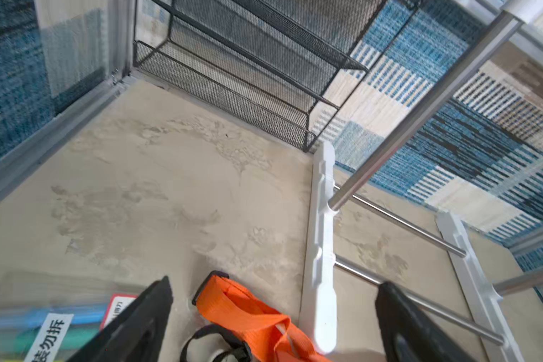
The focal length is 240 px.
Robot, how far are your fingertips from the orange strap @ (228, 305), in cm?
18.6cm
